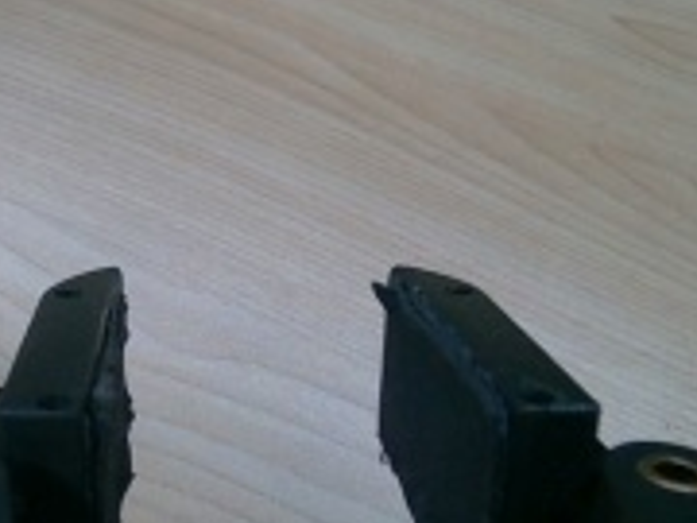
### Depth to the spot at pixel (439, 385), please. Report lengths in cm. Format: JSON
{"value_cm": 8.7}

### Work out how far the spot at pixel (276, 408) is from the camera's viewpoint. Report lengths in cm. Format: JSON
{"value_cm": 20.6}

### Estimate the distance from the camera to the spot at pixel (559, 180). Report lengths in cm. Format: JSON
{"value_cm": 25.4}

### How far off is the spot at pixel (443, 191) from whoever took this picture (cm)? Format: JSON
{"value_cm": 24.7}

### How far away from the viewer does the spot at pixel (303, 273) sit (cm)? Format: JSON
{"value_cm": 22.7}

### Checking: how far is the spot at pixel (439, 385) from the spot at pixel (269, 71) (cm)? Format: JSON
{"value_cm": 19.5}

